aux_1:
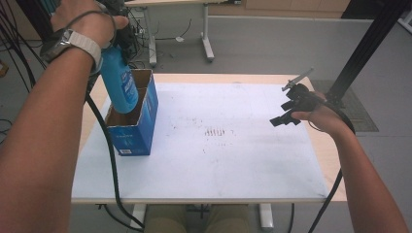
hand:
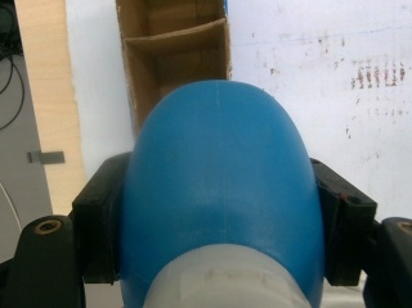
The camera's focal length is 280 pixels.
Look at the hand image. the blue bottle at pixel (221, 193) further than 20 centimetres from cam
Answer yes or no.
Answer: No
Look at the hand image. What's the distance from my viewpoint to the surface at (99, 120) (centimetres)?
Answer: The surface at (99, 120) appears at a camera distance of 43.8 centimetres.
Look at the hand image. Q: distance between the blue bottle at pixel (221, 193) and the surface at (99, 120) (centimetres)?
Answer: Taking depth into account, the blue bottle at pixel (221, 193) and the surface at (99, 120) are 41.3 centimetres apart.
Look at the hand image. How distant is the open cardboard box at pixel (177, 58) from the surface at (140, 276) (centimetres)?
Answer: The actual distance between the surface at (140, 276) and the open cardboard box at pixel (177, 58) is close to 37.3 centimetres.
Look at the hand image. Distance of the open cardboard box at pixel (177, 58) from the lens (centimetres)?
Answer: The open cardboard box at pixel (177, 58) lies at roughly 40.0 centimetres from the camera.
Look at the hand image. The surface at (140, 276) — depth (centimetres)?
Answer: The depth at the surface at (140, 276) is 6.9 centimetres.
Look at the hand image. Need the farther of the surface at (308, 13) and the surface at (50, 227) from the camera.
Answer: Between the surface at (308, 13) and the surface at (50, 227), the greater distance from the camera belongs to the surface at (308, 13).
